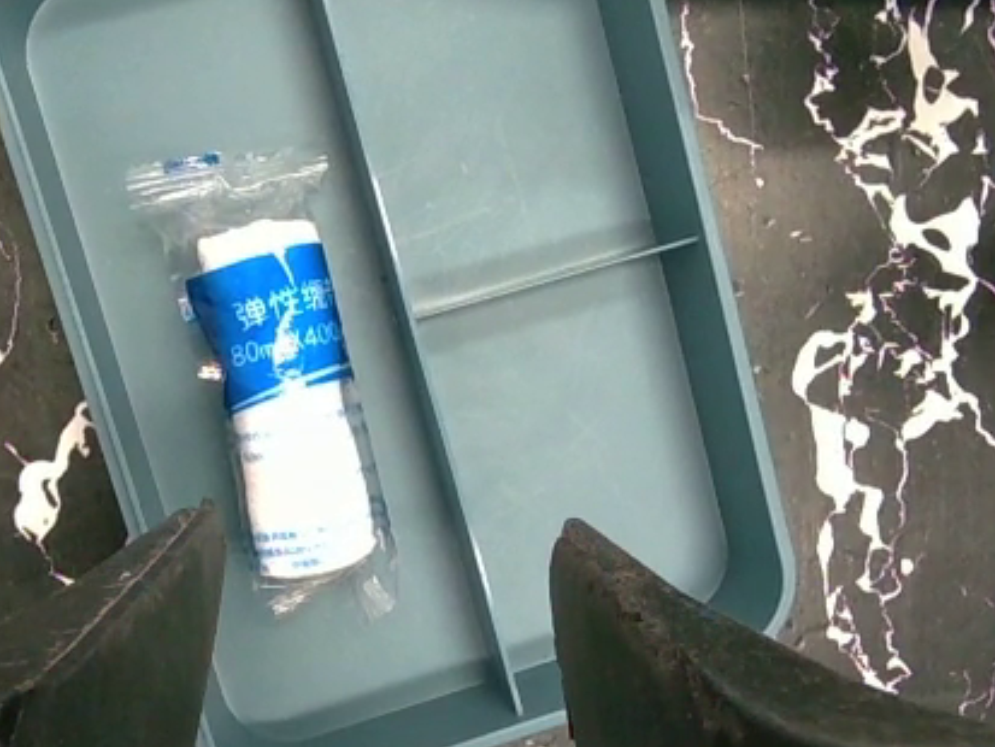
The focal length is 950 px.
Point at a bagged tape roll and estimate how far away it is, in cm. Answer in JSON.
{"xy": [268, 309], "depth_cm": 21.6}
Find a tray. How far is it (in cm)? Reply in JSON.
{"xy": [422, 8], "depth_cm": 24.2}
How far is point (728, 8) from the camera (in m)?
0.25
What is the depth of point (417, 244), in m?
0.25
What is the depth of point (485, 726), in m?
0.24
